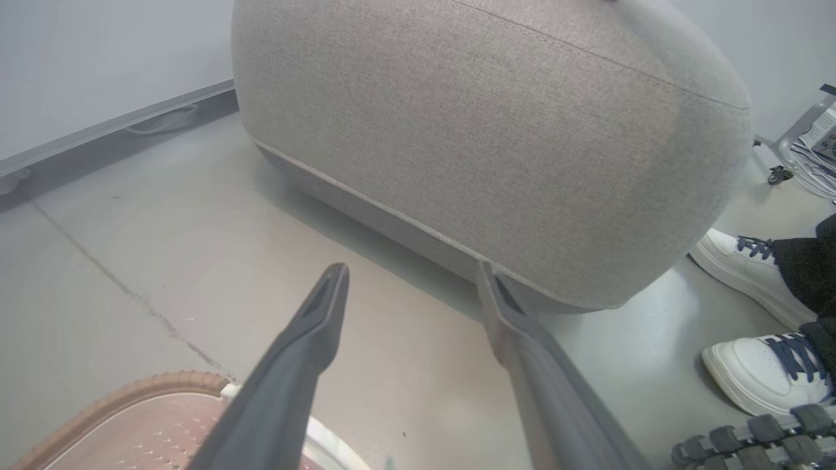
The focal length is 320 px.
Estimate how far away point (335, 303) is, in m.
0.086
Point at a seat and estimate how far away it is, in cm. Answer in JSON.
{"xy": [490, 130], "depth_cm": 27.0}
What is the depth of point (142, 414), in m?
0.187
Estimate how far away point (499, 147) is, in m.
0.274
